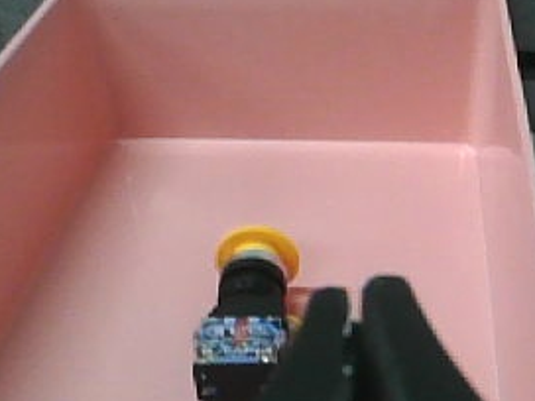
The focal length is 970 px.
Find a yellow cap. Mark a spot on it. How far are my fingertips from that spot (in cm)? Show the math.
Where the fingertips would meet: pixel (376, 356), depth ≈ 11.7 cm
Yellow cap: pixel (242, 240), depth ≈ 43.3 cm
Ahead = object depth - fingertip depth = 43.3 - 11.7 = 31.6 cm
Right of the fingertips ≈ -5.2 cm
Down from the fingertips ≈ 3.5 cm
Straight-line distance = sqrt(ahead^2 + right^2 + down^2) = sqrt(31.6^2 + (-5.2)^2 + 3.5^2) = 32.2 cm
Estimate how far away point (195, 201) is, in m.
0.516
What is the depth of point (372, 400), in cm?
8.9
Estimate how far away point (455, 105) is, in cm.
55.2
